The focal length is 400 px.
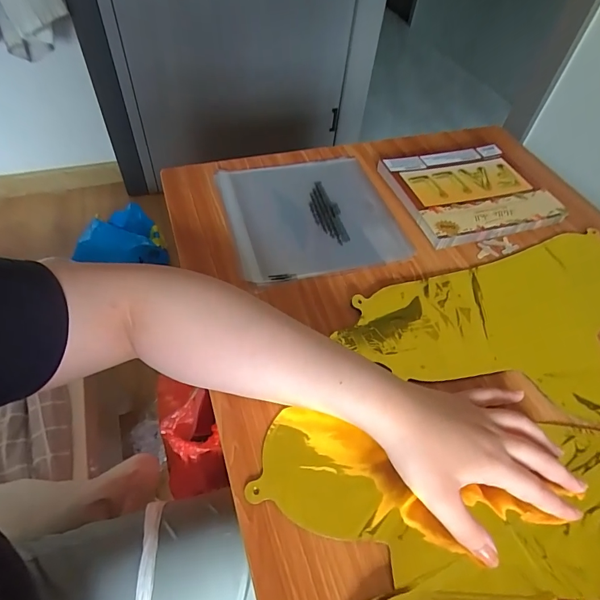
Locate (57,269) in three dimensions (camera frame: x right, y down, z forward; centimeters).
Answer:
(-19.2, -2.4, 31.6)

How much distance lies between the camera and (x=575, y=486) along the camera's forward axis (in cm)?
30.9

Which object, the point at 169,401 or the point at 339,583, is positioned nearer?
the point at 339,583

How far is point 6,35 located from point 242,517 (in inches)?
54.89

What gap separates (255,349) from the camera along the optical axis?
1.026 ft

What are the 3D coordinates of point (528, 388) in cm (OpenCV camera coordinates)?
(20.9, 8.2, 36.7)

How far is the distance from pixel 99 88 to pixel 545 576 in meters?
1.635

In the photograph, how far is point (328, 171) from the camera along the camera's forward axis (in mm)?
546

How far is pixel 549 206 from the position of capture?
0.502 meters

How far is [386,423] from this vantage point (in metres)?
0.289

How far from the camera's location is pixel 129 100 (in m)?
1.404

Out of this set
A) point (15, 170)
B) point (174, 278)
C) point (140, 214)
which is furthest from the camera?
point (15, 170)

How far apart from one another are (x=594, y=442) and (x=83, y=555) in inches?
20.23

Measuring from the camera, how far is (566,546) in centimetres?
29.3

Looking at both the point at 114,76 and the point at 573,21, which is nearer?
the point at 573,21

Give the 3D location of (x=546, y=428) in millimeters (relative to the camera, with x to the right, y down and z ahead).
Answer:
(213, 111, 346)

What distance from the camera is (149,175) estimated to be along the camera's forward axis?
61.20 inches

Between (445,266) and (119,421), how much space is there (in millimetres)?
952

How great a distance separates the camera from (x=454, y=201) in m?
0.500

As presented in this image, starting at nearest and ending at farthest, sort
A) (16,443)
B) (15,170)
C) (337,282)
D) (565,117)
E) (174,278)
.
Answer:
(174,278), (337,282), (16,443), (565,117), (15,170)

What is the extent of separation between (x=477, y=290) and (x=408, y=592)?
0.962 feet

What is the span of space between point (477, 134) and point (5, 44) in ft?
4.200

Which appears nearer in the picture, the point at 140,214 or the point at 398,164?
the point at 398,164
